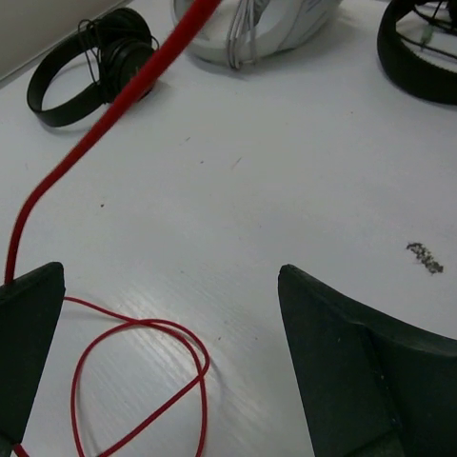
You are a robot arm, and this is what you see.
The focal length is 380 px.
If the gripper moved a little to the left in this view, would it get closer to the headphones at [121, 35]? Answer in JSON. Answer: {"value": "yes"}
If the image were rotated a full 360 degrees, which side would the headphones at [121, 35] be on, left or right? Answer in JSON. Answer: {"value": "left"}
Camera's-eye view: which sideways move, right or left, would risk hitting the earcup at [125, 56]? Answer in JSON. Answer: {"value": "left"}
